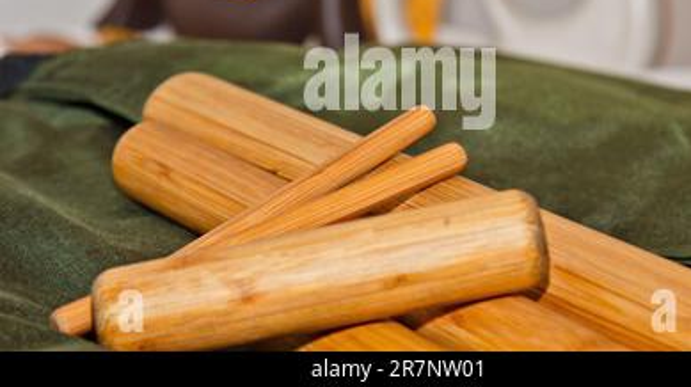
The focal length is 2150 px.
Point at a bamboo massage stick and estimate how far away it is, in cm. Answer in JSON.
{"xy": [242, 189], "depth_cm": 74.2}
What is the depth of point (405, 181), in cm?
69.8
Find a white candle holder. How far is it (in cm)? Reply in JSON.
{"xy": [519, 31], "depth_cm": 134.2}
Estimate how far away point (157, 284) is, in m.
0.645
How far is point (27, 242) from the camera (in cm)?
73.5
